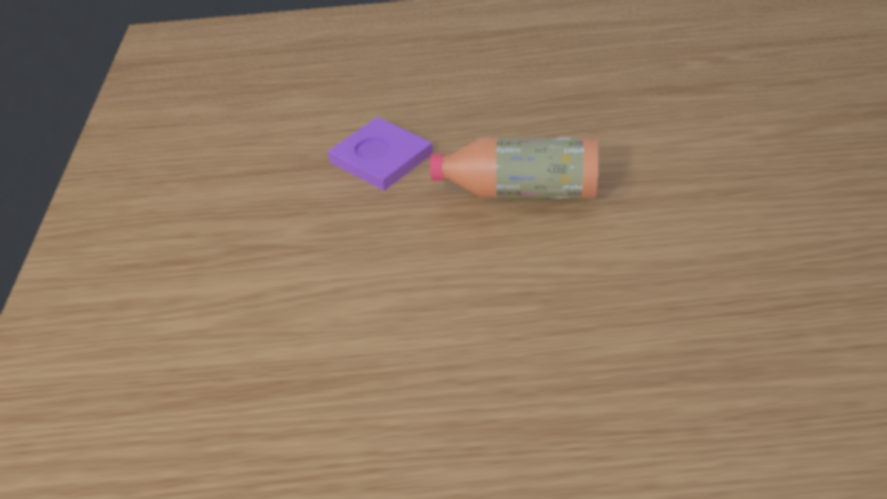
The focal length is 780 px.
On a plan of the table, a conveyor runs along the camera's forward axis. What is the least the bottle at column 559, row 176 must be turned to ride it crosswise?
approx. 5°
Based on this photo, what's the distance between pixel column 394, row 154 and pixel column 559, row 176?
approx. 205 mm
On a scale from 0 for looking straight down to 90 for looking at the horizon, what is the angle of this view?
approx. 45°
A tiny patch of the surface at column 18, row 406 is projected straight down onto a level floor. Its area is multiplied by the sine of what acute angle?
approx. 90°
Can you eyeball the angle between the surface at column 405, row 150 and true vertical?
approx. 89°
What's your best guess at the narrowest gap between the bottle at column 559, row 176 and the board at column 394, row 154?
approx. 38 mm
